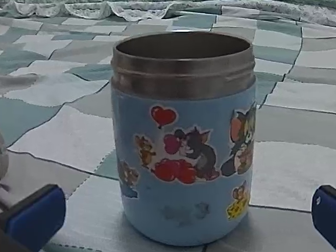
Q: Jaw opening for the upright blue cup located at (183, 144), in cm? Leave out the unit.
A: 7.6
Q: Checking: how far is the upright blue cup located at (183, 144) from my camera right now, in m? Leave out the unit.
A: 0.185
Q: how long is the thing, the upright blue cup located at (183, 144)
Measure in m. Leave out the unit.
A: 0.132
